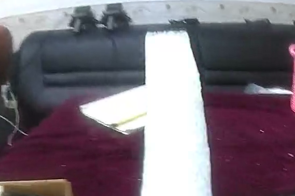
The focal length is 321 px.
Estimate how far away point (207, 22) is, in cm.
169.0
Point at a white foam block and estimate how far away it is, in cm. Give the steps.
Position in the image: (174, 178)
Opposite edges: (141, 171), (211, 174)
Span in pixels = sqrt((211 - 141)**2 + (174 - 171)**2) = 70 px
Actual span ~ 1.8 cm
Depth = focal length * actual span / span in pixels = 321 * 1.8 / 70 = 8.3 cm
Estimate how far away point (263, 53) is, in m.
1.54
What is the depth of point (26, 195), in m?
0.32
